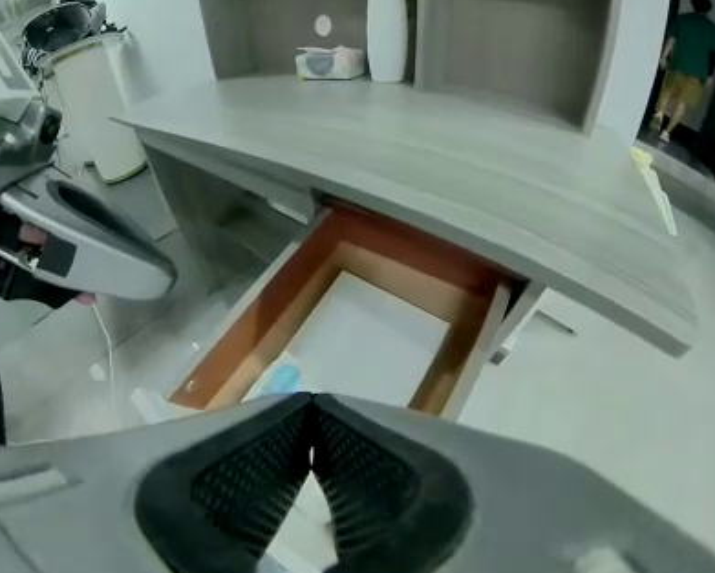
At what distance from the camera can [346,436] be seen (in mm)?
89

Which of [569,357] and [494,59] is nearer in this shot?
[494,59]

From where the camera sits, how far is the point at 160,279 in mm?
128

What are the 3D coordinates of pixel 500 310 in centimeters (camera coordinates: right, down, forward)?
(10.8, 1.9, 20.2)

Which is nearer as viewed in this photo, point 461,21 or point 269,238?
point 461,21

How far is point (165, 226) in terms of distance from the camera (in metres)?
0.836

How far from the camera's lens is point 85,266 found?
0.093 m

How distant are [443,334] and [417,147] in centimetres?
16.3

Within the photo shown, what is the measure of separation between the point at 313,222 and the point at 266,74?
64.5 centimetres

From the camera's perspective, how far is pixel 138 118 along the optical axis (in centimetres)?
38.5

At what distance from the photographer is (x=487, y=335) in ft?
0.642

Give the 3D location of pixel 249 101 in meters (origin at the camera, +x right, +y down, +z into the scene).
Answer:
(-0.166, -0.294, 0.361)

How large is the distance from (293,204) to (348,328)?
14.8 cm

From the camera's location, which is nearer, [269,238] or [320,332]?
[320,332]

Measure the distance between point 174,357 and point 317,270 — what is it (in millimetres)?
783

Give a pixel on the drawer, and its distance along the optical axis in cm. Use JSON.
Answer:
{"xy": [249, 315], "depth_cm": 23.1}

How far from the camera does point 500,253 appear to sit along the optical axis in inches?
5.35

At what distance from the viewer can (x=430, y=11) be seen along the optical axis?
0.291 metres
